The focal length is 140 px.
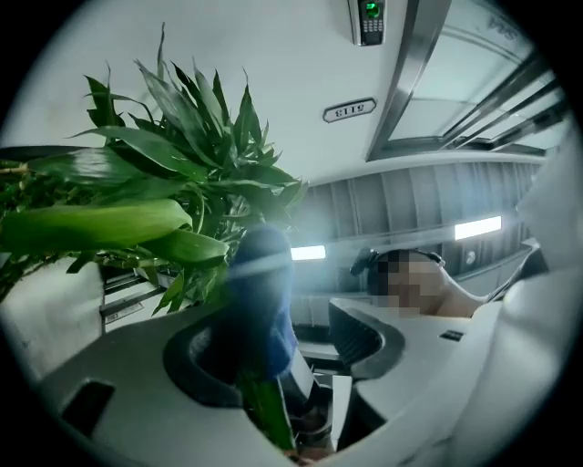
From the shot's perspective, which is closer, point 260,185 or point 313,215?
point 260,185

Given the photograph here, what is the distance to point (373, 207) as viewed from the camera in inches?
73.82

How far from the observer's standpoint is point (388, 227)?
182.2 cm

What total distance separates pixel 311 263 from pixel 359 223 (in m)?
1.021

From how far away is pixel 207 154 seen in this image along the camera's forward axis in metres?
0.171

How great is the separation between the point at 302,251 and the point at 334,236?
565 mm

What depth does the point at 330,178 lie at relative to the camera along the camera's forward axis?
1.794m

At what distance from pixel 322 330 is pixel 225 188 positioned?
2.960m

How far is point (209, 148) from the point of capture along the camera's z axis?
17.5cm

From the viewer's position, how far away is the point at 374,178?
1.796 meters

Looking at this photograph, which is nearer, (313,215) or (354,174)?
(354,174)

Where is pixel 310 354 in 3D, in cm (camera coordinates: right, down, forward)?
(32.8, 206.8, 187.5)

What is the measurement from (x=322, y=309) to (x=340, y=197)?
1.847 meters

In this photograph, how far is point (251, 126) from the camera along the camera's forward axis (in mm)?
332

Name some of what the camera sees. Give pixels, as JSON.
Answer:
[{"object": "narrow green leaf", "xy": [266, 411]}]

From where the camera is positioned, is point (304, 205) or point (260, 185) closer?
point (260, 185)

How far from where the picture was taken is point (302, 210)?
2.281 m

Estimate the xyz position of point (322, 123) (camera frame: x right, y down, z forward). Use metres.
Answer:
(0.163, -0.570, 0.602)
